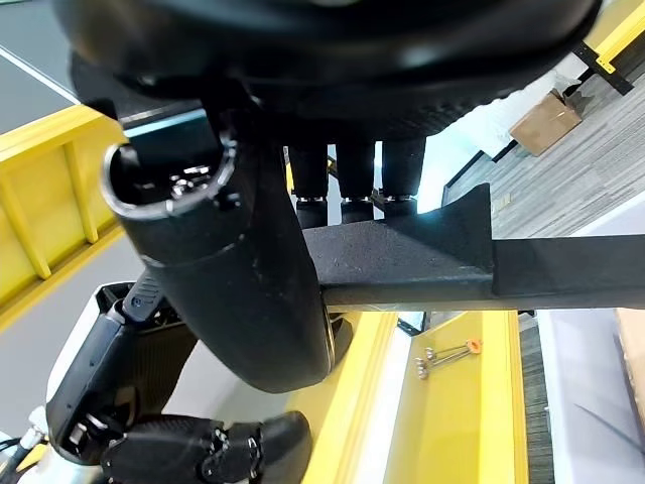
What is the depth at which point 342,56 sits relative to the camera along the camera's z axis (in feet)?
0.146

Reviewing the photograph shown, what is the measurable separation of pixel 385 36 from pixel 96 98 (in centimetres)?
4.7

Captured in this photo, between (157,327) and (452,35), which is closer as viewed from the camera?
(452,35)

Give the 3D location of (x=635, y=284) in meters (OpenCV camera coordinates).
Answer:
(0.091, 0.010, 0.088)

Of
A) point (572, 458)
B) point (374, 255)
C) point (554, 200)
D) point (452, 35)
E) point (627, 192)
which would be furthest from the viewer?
point (554, 200)

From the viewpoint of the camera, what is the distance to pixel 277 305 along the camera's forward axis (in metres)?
0.063

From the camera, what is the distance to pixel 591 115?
124.3cm

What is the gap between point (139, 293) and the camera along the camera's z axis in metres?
0.177

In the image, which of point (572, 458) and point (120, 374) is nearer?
point (120, 374)

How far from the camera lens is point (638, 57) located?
115.8 cm

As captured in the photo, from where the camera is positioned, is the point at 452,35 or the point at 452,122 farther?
the point at 452,122

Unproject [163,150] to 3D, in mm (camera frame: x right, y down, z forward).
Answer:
(-27, -17, 50)

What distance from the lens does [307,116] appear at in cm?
5.5

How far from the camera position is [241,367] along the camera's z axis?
2.87 inches

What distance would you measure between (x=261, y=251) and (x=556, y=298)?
89mm

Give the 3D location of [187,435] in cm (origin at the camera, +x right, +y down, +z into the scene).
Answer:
(-8.1, 10.9, 17.8)

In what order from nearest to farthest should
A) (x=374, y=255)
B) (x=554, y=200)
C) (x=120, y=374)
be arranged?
(x=374, y=255)
(x=120, y=374)
(x=554, y=200)

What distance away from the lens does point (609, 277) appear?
89mm

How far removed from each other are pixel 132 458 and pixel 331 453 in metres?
0.430

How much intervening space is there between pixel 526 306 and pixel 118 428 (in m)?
0.227

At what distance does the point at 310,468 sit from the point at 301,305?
611mm

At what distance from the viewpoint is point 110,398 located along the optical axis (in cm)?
18.0

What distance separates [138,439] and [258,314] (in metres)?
0.179
